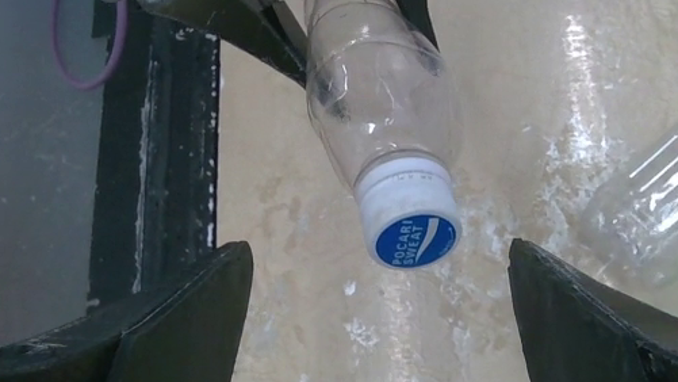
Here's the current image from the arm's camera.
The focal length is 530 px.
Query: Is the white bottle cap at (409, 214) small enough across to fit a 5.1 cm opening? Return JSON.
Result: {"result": true}
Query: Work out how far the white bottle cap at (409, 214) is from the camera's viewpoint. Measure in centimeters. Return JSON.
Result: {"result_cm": 15.3}
